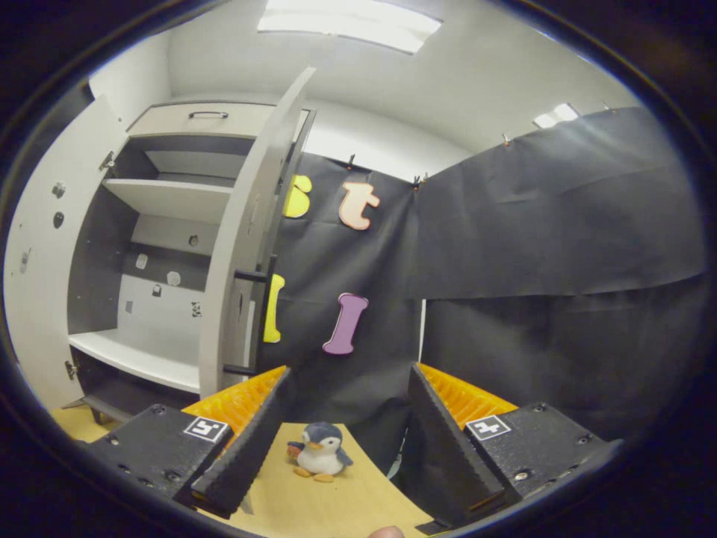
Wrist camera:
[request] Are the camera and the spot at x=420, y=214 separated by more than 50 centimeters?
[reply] yes
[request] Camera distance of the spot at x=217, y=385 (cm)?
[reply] about 15.1 centimeters
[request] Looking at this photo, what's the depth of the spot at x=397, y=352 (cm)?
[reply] about 112.3 centimeters
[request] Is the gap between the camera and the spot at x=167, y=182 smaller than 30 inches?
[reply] yes
